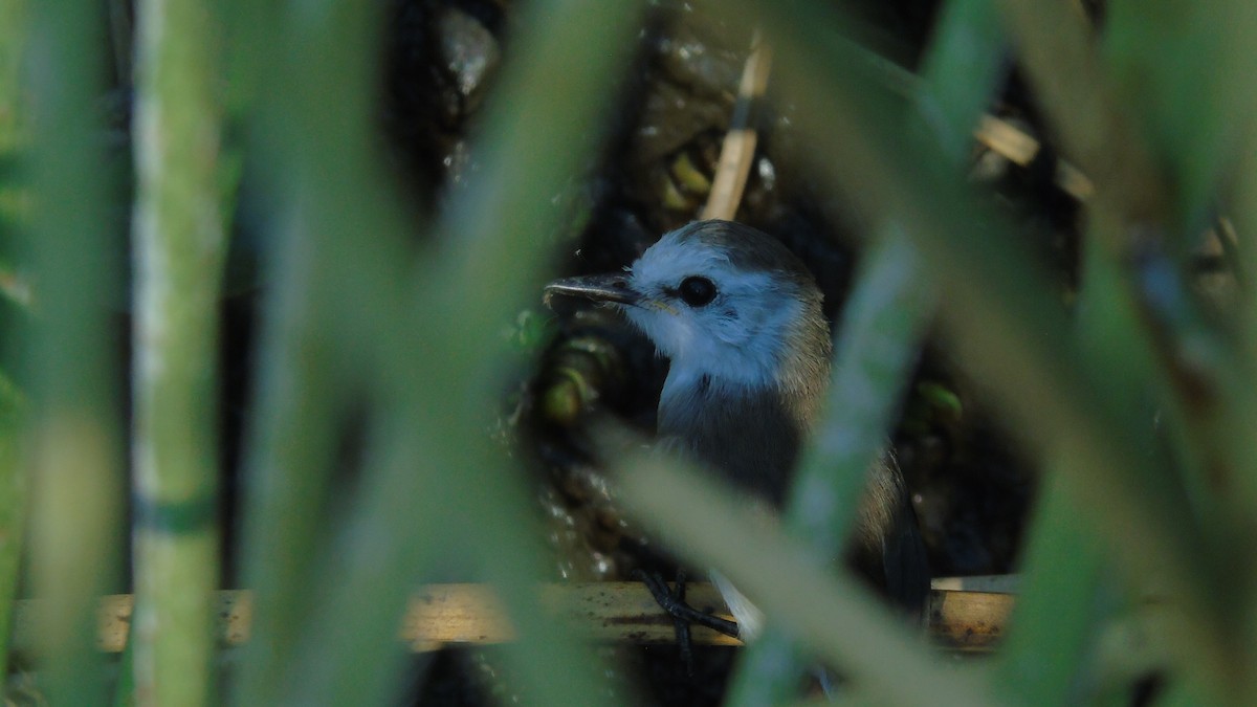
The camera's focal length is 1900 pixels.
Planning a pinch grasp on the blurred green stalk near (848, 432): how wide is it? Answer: It's about 0.7 centimetres across.
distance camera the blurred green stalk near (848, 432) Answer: Its depth is about 19.5 centimetres.
